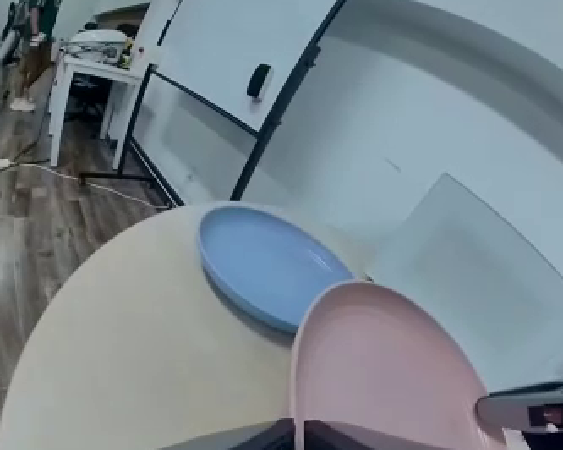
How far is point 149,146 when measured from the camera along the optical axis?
81.11 inches

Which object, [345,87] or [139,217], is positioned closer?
[345,87]

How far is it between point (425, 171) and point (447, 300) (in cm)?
55.0

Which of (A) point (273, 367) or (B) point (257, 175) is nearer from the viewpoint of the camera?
(A) point (273, 367)

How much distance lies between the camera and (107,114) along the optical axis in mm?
2277

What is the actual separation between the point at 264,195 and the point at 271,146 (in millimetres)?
230

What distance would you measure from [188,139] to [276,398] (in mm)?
1758

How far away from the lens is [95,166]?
182.9 centimetres

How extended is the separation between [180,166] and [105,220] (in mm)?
598

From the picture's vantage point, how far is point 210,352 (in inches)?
7.75

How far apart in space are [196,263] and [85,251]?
1.191 meters

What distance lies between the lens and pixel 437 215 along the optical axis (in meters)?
0.413

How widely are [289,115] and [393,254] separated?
0.904 m

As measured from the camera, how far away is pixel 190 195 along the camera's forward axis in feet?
5.352

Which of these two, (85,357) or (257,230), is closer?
(85,357)

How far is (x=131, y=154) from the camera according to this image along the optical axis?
2178 mm

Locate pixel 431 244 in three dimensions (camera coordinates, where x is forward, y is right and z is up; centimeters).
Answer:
(41.4, 26.4, -2.4)

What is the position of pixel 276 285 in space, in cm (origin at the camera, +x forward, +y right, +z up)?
(32.8, -0.7, -7.7)

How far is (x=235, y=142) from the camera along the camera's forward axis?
1379 millimetres

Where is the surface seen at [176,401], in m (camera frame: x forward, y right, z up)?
(0.146, -0.078, -0.121)

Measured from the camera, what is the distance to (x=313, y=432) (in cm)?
7.7

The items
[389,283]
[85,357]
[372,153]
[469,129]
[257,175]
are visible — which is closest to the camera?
[85,357]

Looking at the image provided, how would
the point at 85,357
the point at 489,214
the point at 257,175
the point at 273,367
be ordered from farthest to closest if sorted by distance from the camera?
the point at 257,175, the point at 489,214, the point at 273,367, the point at 85,357
